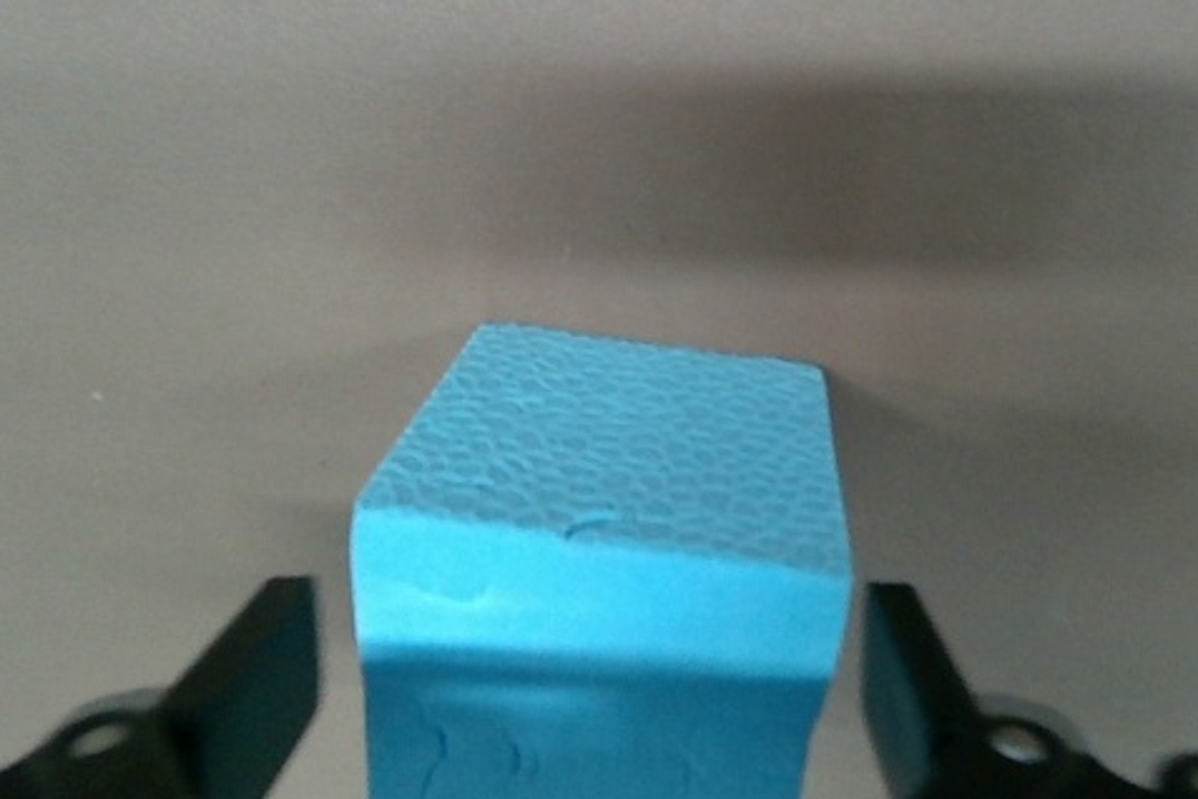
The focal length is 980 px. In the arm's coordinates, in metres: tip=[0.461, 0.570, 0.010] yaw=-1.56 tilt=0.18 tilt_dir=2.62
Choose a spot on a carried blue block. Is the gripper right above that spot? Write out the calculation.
Carried blue block: pixel (596, 614)
Going straight down, the gripper lands at: (600, 609)
Gap right in the image ≈ 0.006 m
Gap up in the image ≈ 0.026 m
Image right, in the arm's axes = (cos(yaw), sin(yaw)) = (cos(-1.56), sin(-1.56)) = (0.011, -1.000)
Image up, in the arm's axes = (-sin(yaw), cos(yaw)) = (1.000, 0.011)
Move = gap right × image right + gap up × image up = 0.006 × (0.011, -1.000) + 0.026 × (1.000, 0.011) = (0.026, -0.006) m
Goal = tip + move = (0.461, 0.570) + (0.026, -0.006) = (0.487, 0.564) m
Length of the move = √(0.026² + (-0.006)²) = 0.027 m
Lined up (within 0.02 m)? 0.027 ≥ 0.02, so no
